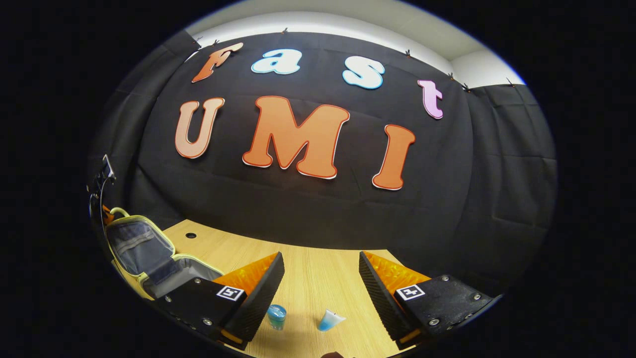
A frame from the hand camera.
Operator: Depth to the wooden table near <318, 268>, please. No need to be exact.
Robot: About 56 cm.
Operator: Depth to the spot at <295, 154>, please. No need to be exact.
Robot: About 58 cm.
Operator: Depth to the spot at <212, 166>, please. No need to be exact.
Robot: About 56 cm.
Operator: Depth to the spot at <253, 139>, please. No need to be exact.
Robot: About 56 cm.
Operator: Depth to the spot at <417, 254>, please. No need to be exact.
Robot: About 77 cm.
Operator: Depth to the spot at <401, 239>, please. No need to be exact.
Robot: About 74 cm.
